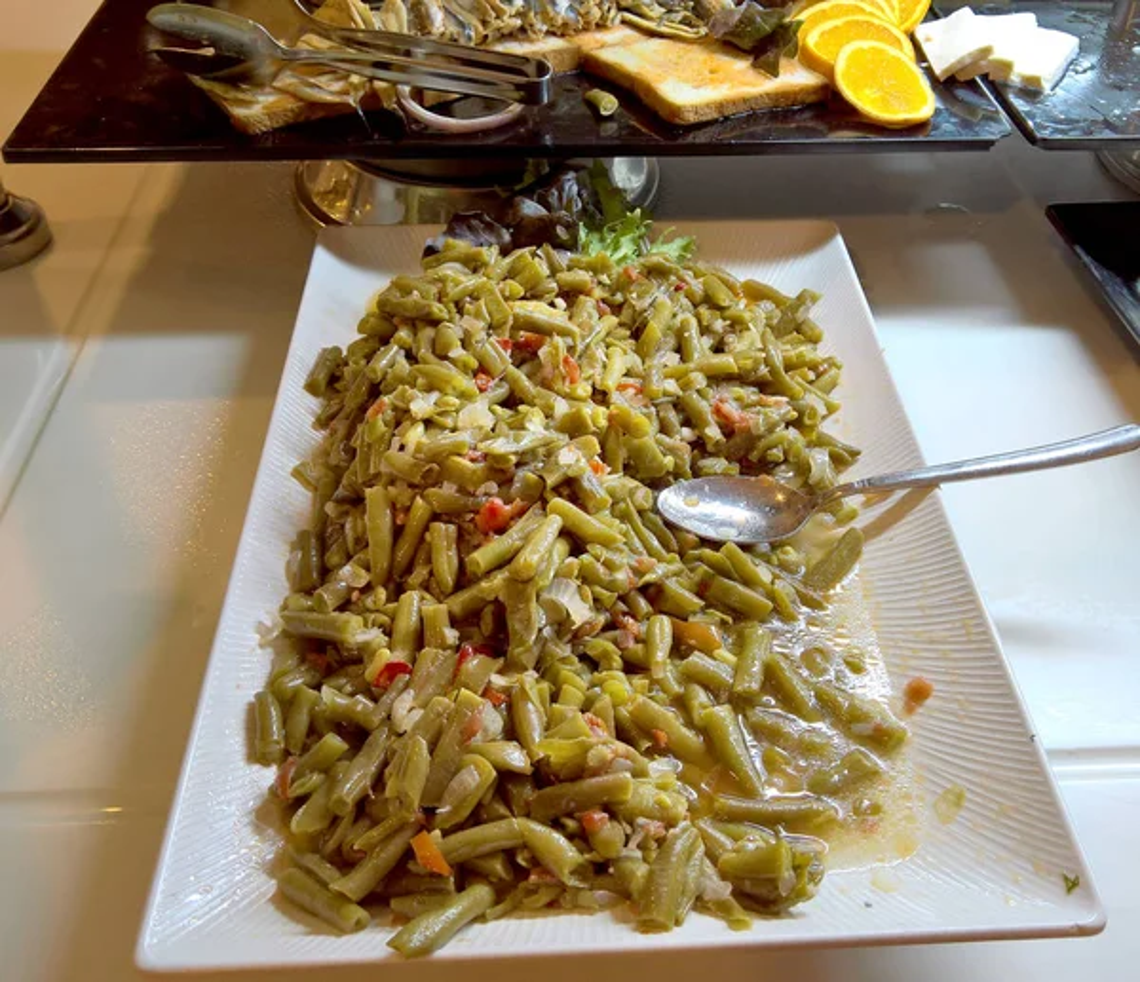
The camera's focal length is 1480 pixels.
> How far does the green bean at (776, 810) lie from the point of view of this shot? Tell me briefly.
Estimated at 51.3 cm.
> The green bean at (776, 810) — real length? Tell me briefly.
Roughly 4.3 cm at its longest.
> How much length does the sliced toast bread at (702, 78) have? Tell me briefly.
Maybe 12.0 cm.
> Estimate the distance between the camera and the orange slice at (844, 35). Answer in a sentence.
Its depth is about 74.5 cm.
